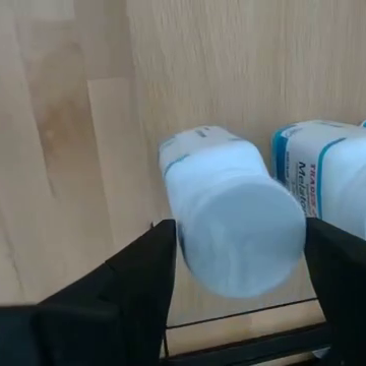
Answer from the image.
Input: How far off are the gripper fingertips from the white bottle at (234, 220)?
Output: My estimate: 0.015 metres.
